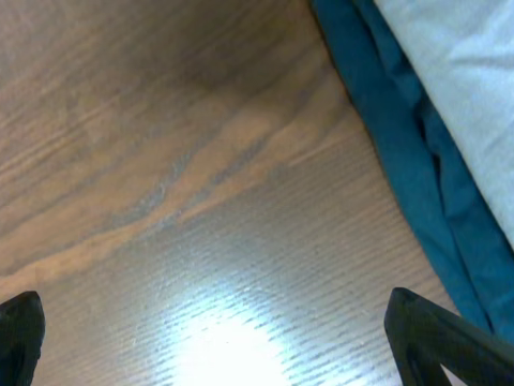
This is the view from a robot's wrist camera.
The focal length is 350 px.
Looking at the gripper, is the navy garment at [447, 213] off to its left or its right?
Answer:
right
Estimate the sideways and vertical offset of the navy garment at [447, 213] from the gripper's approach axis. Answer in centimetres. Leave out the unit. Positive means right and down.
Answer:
13, 2
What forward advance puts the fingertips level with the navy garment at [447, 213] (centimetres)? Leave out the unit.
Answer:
10
